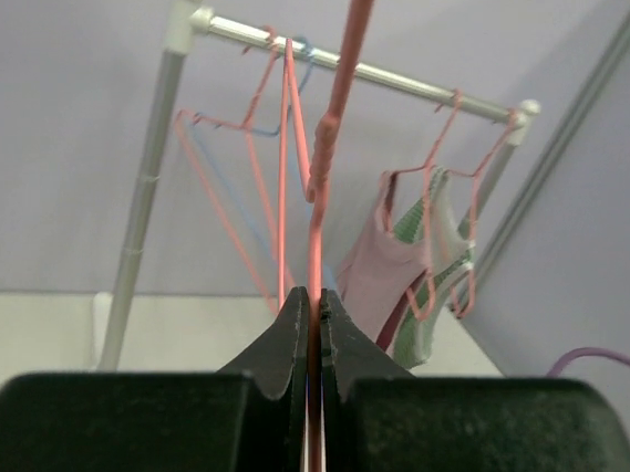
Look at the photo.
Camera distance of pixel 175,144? 67.6 cm.
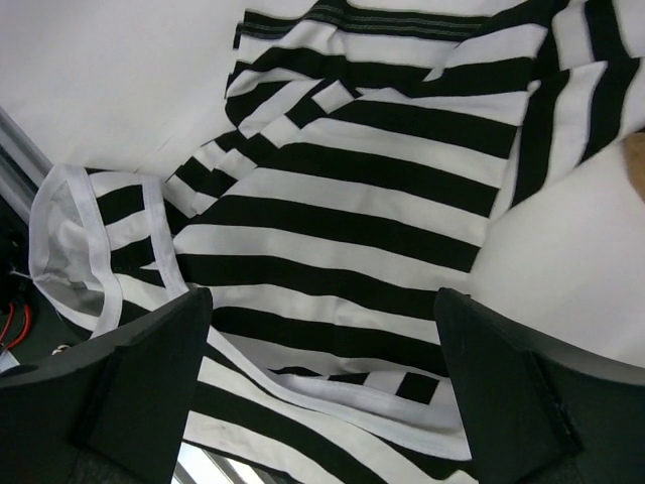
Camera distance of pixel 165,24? 30.0 cm.
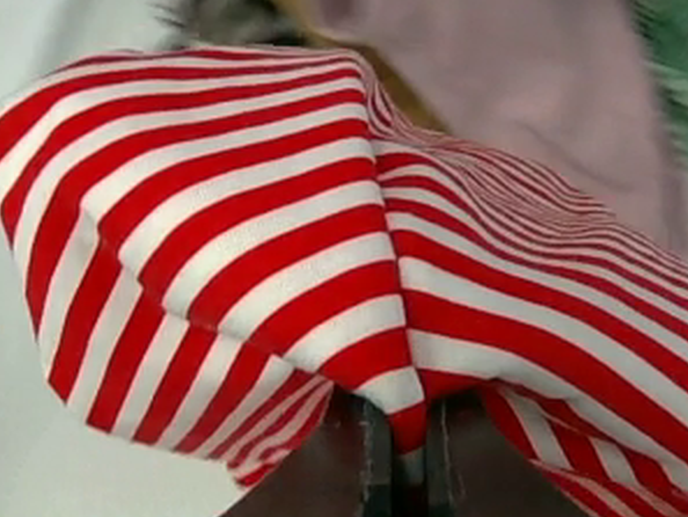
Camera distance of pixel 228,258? 12.3 cm.
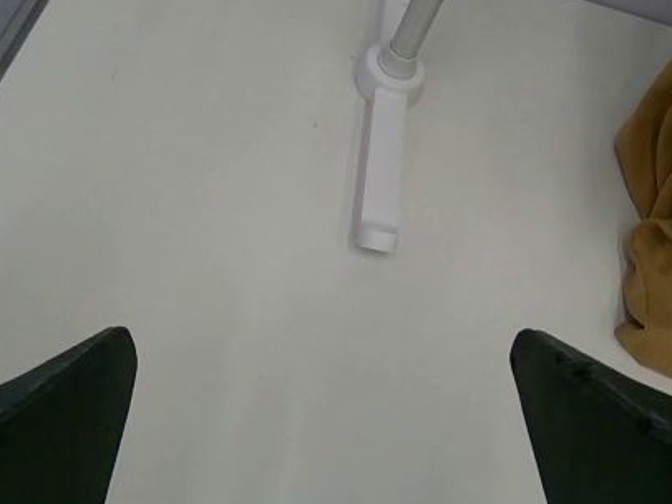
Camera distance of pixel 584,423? 11.0 cm.
